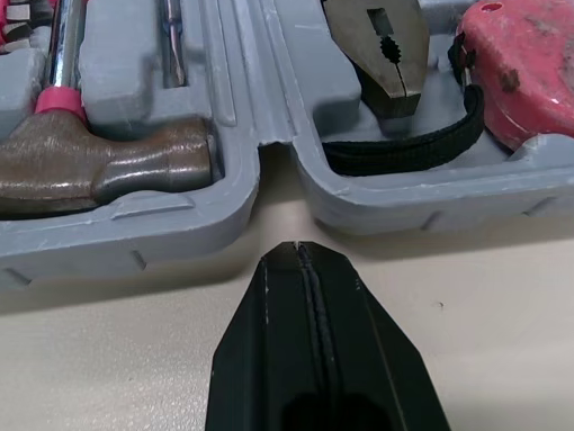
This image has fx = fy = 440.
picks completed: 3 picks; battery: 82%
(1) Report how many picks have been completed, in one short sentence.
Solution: 3 picks have been completed.
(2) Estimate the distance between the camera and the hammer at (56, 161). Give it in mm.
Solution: It's about 94 mm away.
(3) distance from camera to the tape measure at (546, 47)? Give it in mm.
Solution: The tape measure at (546, 47) sits about 112 mm away.
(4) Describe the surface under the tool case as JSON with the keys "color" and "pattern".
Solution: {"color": "off-white", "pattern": "plain"}
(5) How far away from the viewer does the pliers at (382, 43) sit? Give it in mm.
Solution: 116 mm.
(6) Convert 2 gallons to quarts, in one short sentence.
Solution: 2 gallons is 8 quarts.
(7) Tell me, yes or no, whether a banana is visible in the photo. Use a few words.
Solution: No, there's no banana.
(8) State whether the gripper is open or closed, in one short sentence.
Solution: The gripper is closed.
